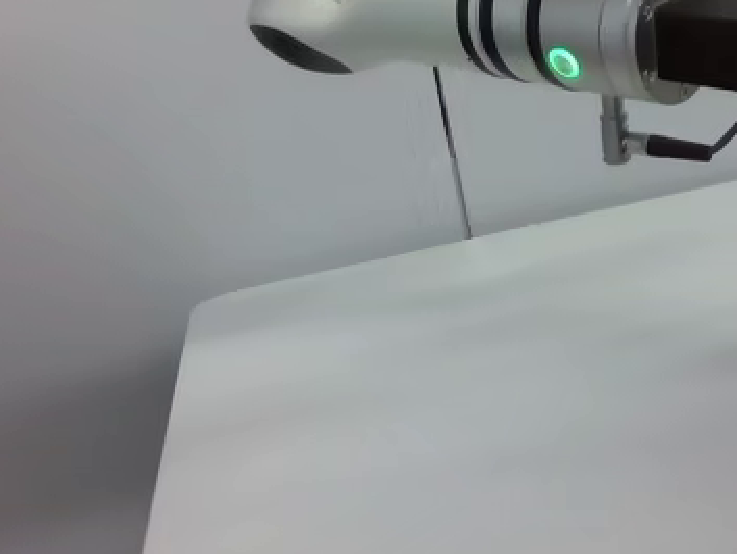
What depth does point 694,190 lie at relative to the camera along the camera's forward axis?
84.5 cm

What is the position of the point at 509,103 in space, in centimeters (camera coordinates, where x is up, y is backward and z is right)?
(11.8, -84.4, 9.5)

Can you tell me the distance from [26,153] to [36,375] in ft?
0.49

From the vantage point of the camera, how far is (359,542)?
47.1 cm

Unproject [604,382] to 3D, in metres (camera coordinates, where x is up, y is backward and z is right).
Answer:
(-0.047, -0.563, 0.106)

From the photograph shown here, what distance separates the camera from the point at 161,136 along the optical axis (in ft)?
2.71

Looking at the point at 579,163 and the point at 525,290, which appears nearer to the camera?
the point at 525,290

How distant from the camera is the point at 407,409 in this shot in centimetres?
58.2

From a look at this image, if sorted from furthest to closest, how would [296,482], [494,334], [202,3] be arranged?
[202,3] > [494,334] > [296,482]

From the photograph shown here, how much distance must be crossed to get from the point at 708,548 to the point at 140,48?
526mm

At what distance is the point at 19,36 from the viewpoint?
802 mm

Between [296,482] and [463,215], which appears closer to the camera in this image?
[296,482]

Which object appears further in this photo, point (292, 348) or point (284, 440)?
point (292, 348)

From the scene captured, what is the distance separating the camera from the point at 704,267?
0.69 meters

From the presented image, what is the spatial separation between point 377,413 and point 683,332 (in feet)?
0.50

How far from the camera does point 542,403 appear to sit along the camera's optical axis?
21.83 inches

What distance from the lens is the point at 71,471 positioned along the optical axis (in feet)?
2.89

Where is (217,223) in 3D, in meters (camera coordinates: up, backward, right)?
(0.035, -0.846, -0.099)

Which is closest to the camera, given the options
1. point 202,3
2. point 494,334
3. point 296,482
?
point 296,482

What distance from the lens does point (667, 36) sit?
17.63 inches

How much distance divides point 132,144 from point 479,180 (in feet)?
0.75

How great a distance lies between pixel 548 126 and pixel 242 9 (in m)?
0.22

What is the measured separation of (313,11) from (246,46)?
25.3cm
